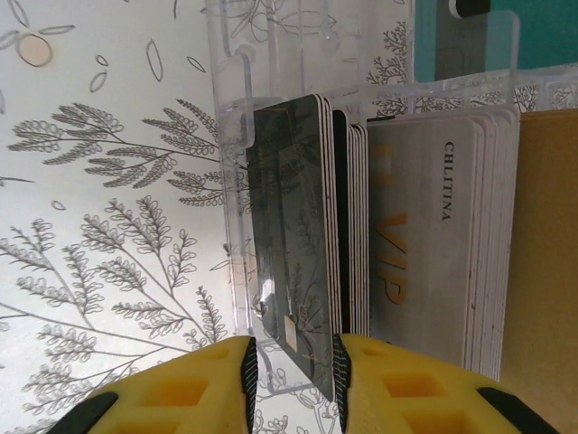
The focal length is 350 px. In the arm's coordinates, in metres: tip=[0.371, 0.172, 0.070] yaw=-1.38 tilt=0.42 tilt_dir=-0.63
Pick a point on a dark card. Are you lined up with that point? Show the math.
Dark card: pixel (289, 227)
Going straight down, the gripper lands at: (256, 291)
Gap right in the image: about 0.005 m
Gap up in the image: about 0.030 m
Image right, in the arm's axes = (cos(yaw), sin(yaw)) = (cos(-1.38), sin(-1.38)) = (0.190, -0.982)
Image up, in the arm's axes = (-sin(yaw), cos(yaw)) = (0.982, 0.190)
Move = gap right * image right + gap up * image up = 0.005 * (0.190, -0.982) + 0.030 * (0.982, 0.190) = (0.030, 0.001) m
Target = tip + move = (0.371, 0.172) + (0.030, 0.001) = (0.401, 0.173) m
Distance to move = sqrt(0.030^2 + 0.001^2) = 0.030 m
Lined up (within 0.02 m)? 0.030 >= 0.02, so no
